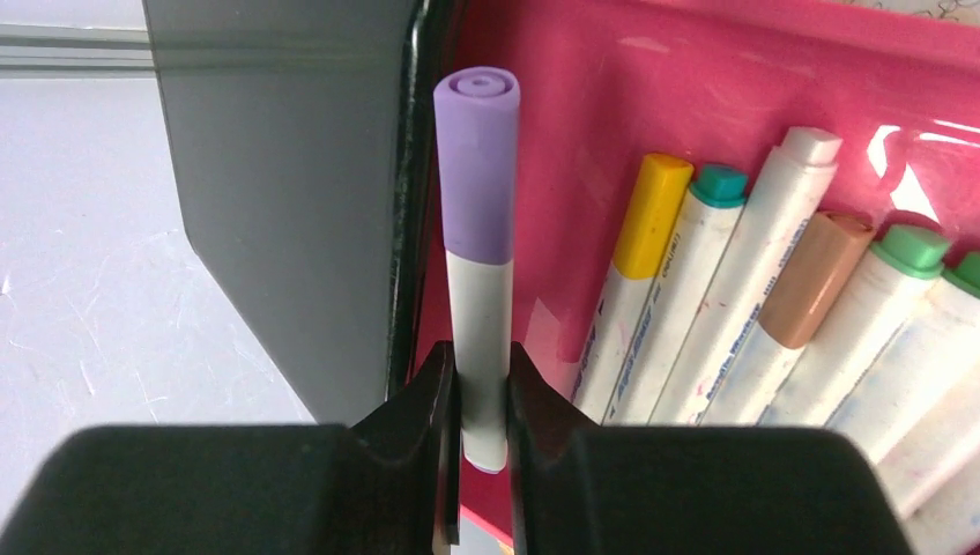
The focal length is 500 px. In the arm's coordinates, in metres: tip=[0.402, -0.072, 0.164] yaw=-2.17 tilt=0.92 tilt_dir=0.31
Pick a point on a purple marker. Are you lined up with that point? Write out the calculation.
Purple marker: at (477, 95)
Where the gripper would land if lowered vertically: (533, 323)
Error right in the picture ≈ 0.038 m (measured parallel to the ground, though from here the point appears left of the landing spot)
Error up in the picture ≈ 0.071 m
Picture right, in the arm's axes = (cos(yaw), sin(yaw)) = (cos(-2.17), sin(-2.17)) = (-0.564, -0.826)
Picture up, in the arm's axes = (-sin(yaw), cos(yaw)) = (0.826, -0.564)
Move = error right × picture right + error up × picture up = 0.038 × (-0.564, -0.826) + 0.071 × (0.826, -0.564) = (0.037, -0.071) m
Goal = tip + move = (0.402, -0.072) + (0.037, -0.071) = (0.439, -0.143) m
Length of the move = √(0.037² + (-0.071)²) = 0.080 m
Lined up (within 0.02 m)? 0.080 ≥ 0.02, so no
